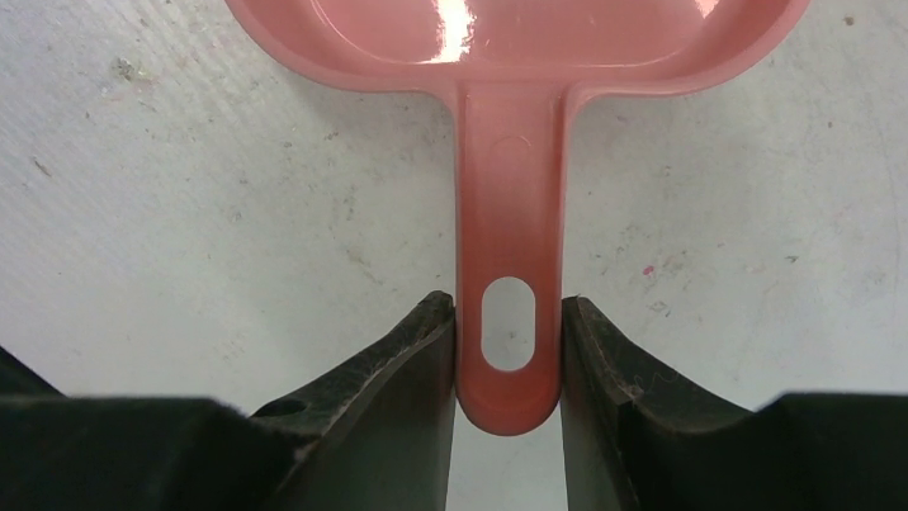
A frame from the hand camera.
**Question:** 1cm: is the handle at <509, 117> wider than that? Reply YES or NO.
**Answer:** YES

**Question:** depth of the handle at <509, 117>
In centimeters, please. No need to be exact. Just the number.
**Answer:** 12

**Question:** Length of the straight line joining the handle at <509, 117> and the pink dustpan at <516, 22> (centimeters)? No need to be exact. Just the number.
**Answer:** 4

